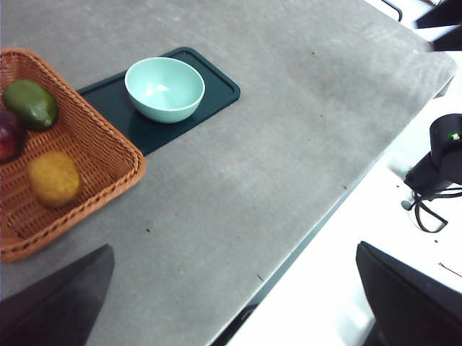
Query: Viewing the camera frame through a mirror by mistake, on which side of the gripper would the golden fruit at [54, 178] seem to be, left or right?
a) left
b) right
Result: b)
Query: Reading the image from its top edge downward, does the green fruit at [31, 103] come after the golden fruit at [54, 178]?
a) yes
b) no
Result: b)
